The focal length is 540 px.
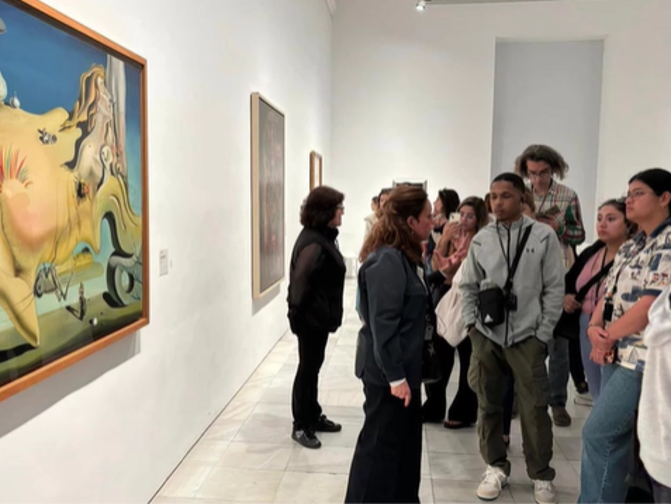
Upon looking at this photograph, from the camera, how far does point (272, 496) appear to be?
2.89 metres

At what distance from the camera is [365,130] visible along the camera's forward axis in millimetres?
10542

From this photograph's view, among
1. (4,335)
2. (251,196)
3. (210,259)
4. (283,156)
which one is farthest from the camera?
(283,156)

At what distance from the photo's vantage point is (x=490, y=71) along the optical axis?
10.3 metres

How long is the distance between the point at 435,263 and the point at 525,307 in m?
1.34

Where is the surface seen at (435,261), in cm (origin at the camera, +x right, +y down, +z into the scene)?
(74, 7, 409)

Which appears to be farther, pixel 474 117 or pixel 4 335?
pixel 474 117

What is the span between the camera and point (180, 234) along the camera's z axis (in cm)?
302

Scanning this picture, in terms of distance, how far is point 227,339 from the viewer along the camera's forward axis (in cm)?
399

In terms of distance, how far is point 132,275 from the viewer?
2362 millimetres

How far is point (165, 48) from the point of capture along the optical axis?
2781 millimetres

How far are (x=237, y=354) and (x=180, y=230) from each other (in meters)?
1.56

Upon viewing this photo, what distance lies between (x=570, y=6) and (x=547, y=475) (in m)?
9.70

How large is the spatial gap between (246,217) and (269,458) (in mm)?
1966

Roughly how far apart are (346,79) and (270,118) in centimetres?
575

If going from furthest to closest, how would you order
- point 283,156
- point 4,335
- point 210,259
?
point 283,156
point 210,259
point 4,335

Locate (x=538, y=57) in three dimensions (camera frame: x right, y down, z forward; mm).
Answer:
(3862, -3727, 10592)

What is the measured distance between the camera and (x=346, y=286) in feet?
31.7

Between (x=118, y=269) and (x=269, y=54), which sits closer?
(x=118, y=269)

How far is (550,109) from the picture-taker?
10.6 meters

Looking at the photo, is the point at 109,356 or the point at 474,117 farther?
the point at 474,117

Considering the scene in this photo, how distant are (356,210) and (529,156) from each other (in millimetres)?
6847

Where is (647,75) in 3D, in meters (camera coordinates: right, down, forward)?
(5.64, -3.20, 10.11)
